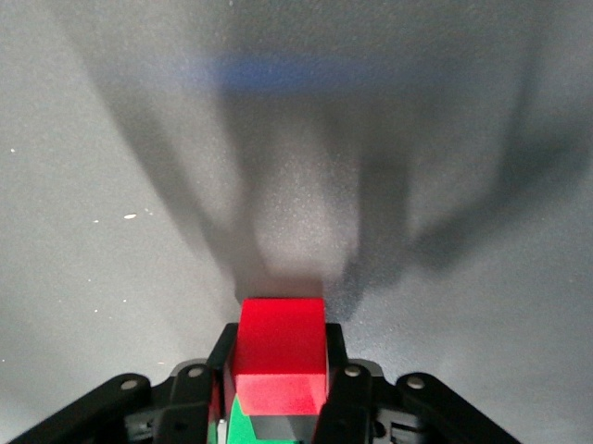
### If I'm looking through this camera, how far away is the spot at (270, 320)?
Around 14.2 centimetres

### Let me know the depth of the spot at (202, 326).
Around 17.6 centimetres

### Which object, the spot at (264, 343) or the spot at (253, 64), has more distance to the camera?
The spot at (264, 343)

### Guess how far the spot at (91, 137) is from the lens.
Around 10.9 centimetres

